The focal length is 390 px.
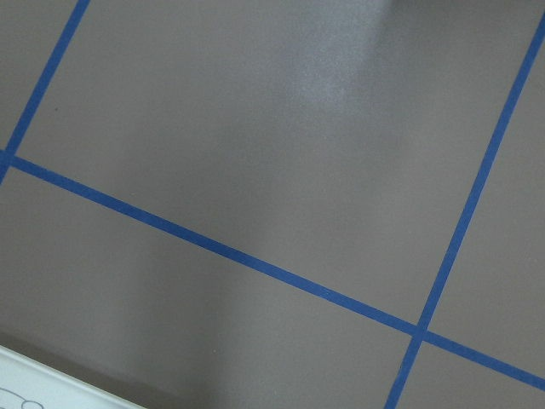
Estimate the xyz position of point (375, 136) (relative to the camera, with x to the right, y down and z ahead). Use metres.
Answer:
(0.095, -0.062, 0.366)

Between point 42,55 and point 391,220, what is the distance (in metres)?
0.351

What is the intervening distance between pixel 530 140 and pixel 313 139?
208 millimetres

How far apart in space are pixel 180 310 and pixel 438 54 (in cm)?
33.8

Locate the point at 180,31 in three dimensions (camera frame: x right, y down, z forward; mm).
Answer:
(-84, -157, 361)

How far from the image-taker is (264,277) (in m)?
0.356

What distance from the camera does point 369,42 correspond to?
0.370m

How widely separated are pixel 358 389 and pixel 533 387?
0.166 m

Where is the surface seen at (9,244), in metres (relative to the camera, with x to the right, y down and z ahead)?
(-0.232, 0.036, 0.345)

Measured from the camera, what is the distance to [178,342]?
34.9 cm

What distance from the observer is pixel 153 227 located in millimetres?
352

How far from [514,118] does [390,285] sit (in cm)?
20.0

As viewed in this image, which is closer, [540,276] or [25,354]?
[25,354]

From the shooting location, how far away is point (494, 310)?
36.5 cm

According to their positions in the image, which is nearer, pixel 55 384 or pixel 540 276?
pixel 55 384

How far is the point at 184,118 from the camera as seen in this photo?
358 mm

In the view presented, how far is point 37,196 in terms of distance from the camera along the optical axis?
348 millimetres

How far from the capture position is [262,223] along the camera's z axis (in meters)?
0.358

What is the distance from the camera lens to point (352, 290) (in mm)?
359

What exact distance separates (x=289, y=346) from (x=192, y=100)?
0.789 feet
